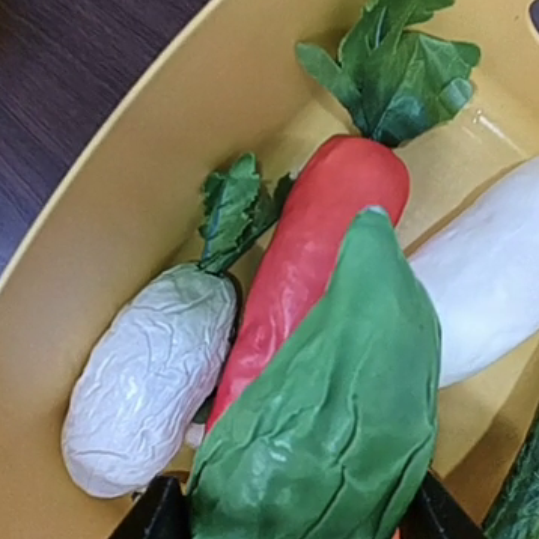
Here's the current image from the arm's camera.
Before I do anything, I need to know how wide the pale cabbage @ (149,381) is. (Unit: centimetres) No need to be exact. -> 5 cm
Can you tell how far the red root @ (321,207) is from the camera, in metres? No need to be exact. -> 0.19 m
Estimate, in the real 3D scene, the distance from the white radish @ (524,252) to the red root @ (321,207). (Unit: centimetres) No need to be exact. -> 8 cm
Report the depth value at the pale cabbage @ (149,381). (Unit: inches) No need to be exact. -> 7 in
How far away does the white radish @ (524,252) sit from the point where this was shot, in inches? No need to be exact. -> 7 in
